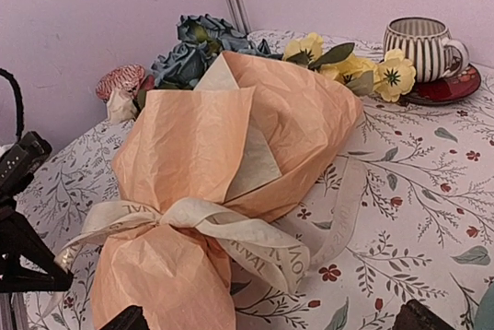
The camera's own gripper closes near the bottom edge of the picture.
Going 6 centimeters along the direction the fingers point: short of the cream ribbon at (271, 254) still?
yes

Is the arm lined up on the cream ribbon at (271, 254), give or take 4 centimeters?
no

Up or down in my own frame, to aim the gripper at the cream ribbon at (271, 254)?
down

